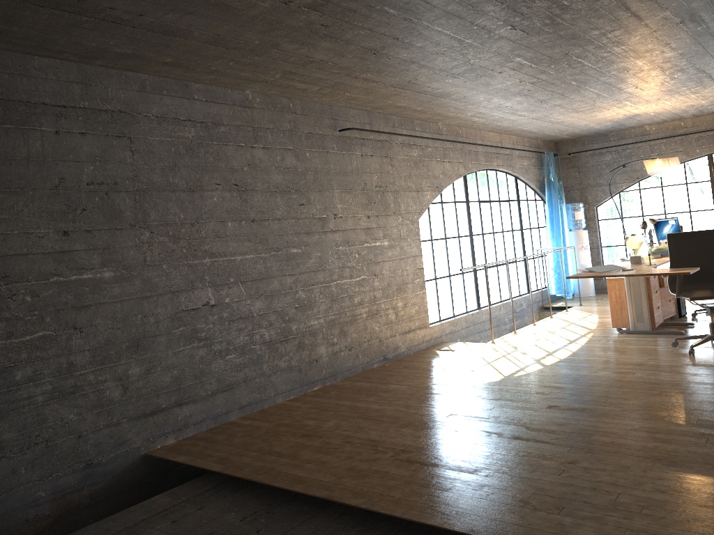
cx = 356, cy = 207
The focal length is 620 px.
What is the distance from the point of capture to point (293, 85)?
495cm

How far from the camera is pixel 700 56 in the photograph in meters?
5.30

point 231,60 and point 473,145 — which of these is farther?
point 473,145

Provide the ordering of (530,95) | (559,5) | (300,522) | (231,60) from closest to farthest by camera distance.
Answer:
(300,522), (559,5), (231,60), (530,95)

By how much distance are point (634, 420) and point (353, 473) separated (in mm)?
1720

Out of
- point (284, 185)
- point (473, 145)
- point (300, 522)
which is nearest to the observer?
point (300, 522)

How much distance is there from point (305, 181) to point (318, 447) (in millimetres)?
2389

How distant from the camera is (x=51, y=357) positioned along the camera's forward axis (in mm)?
3577

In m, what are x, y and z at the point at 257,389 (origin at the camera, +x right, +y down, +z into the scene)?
(-0.76, 1.40, 4.74)

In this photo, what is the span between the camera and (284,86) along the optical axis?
16.3 feet

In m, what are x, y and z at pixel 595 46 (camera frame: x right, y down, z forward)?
(1.81, -1.23, 4.68)

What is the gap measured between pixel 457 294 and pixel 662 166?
2715cm

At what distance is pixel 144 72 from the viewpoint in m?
4.22

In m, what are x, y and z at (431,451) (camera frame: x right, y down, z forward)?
(0.42, 1.38, 3.47)

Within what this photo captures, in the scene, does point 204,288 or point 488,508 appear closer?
point 488,508

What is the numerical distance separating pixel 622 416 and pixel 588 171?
6740 mm

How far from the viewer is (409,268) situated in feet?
21.4

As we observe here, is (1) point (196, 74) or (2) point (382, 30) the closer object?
(2) point (382, 30)

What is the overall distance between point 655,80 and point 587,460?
4.33 m

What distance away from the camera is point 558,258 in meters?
9.16

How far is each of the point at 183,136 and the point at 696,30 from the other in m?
3.84

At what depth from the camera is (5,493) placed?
331cm

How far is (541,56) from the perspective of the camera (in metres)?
4.80
